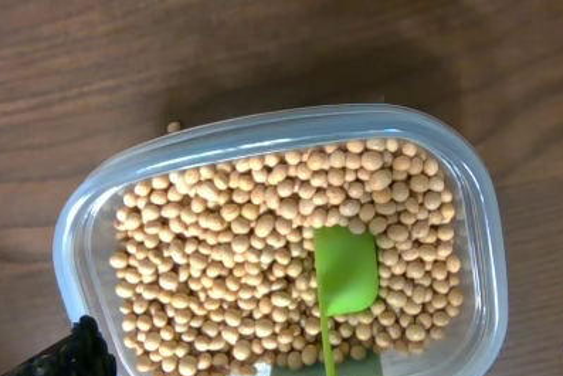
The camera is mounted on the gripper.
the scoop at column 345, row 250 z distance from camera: 18.0 cm.
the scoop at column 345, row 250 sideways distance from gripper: Right: 0.8 cm.
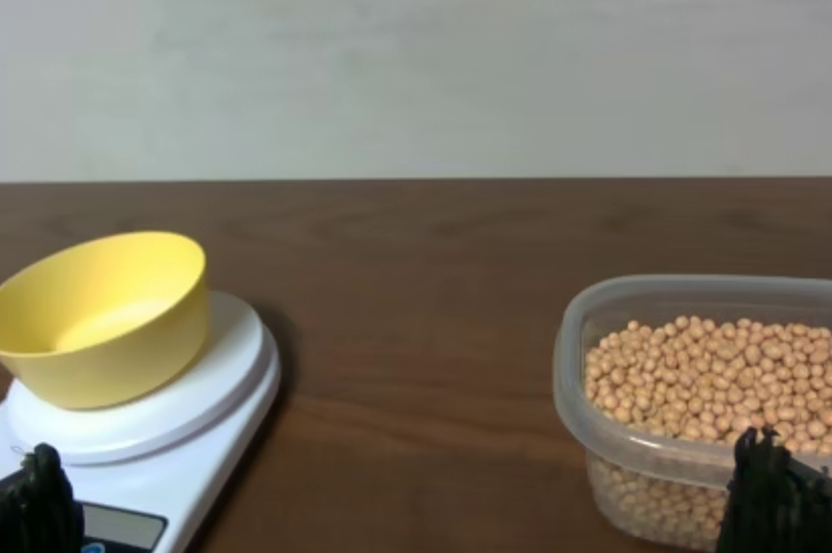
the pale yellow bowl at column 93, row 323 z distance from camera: 38.1 cm.
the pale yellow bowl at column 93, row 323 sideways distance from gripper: Left: 17.4 cm.
